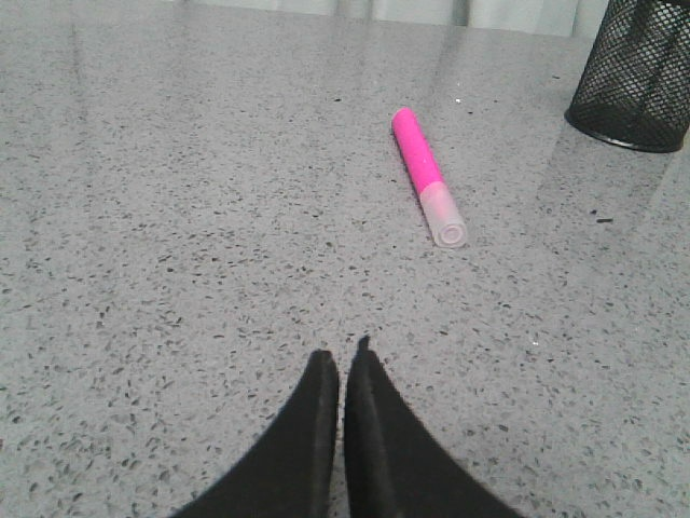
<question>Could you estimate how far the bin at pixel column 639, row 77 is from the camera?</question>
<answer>It's 13.6 inches away.</answer>
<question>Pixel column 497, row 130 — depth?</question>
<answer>Roughly 14.4 inches from the viewpoint.</answer>
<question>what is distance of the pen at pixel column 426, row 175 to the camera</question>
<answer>It's 10.7 inches away.</answer>
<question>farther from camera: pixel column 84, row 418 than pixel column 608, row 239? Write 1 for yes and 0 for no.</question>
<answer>0</answer>
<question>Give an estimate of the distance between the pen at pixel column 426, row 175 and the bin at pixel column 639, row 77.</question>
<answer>I get 7.1 inches.</answer>
